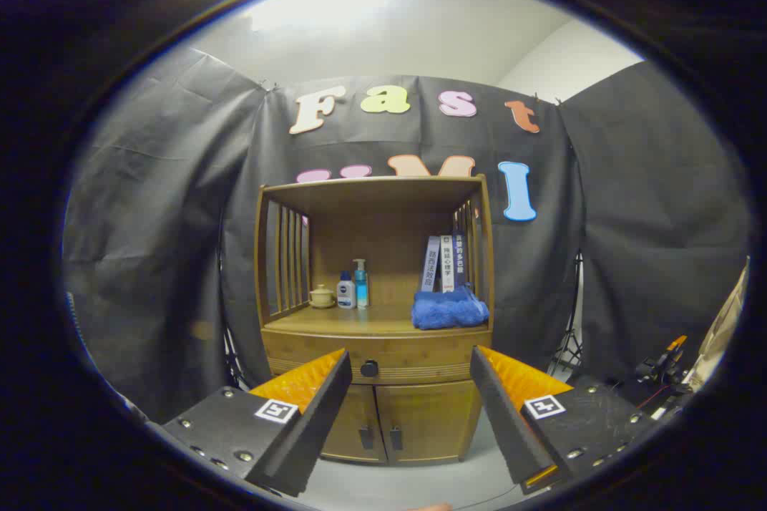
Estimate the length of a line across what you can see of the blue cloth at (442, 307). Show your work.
Physical size ≈ 18.0 cm
Endpoints: (412, 310), (485, 305)
Size in pixels = √((485 - 412)² + (310 - 305)²) = 73 px
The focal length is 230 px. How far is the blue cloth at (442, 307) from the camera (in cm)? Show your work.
Distance = focal length · physical size / size in pixels = 230 · 18.0 / 73 = 56.7 cm
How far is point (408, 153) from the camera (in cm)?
97.4
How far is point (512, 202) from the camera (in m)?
1.023
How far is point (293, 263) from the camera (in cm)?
75.1
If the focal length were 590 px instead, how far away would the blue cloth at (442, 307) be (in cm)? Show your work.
Distance = focal length · physical size / size in pixels = 590 · 18.0 / 73 = 145.5 cm
